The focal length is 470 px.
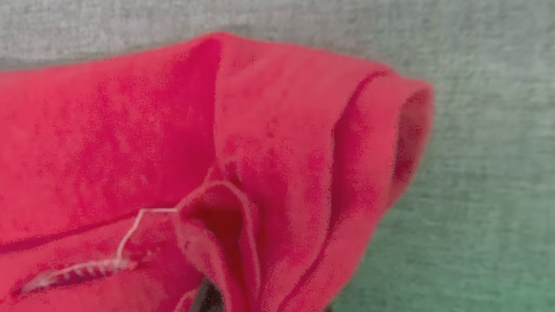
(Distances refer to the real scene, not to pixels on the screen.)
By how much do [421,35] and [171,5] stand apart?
0.053 metres

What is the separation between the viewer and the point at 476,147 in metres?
0.087

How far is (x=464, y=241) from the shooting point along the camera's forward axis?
0.088 m

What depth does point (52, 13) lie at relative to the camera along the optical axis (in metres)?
0.112

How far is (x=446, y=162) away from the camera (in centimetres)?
8.8

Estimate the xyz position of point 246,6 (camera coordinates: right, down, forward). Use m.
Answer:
(-0.007, -0.031, 0.098)

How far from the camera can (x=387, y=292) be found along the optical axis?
0.300 ft

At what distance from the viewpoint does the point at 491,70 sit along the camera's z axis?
0.282 ft

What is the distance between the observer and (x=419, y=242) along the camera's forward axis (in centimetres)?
9.0

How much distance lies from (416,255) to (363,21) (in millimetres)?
46

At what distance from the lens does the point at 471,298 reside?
88mm

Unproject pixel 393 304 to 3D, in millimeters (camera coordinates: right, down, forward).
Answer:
(22, 29, 91)

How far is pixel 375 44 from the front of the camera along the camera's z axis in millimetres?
91

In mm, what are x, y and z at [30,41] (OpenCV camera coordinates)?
(-62, -29, 113)
